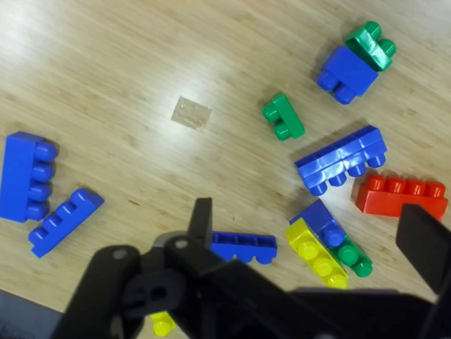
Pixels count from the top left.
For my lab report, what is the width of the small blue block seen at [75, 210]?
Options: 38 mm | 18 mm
38 mm
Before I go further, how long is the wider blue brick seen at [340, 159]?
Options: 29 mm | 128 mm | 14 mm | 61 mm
128 mm
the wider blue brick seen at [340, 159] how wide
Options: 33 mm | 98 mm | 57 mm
57 mm
